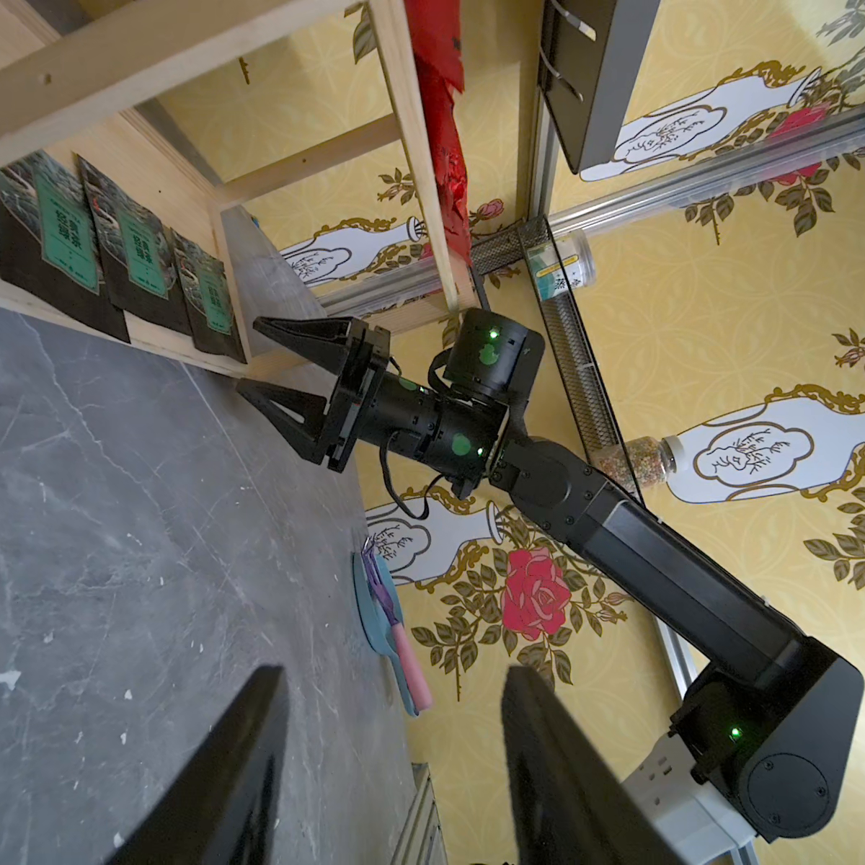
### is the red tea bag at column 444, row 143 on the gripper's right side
yes

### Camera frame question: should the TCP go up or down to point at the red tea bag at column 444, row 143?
up

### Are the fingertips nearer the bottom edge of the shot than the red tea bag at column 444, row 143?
yes

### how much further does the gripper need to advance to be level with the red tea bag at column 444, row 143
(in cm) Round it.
16 centimetres

